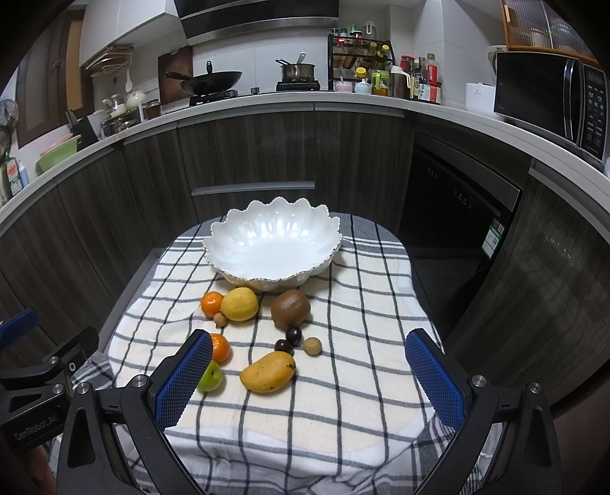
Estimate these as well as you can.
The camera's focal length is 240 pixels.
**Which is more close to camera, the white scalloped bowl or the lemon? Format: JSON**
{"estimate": "lemon"}

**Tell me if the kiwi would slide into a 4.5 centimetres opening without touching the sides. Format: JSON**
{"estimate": false}

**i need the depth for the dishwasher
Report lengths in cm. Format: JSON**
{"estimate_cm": 54.4}

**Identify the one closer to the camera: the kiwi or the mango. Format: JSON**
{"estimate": "mango"}

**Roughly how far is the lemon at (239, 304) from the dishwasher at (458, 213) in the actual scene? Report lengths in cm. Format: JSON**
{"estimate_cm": 58.7}

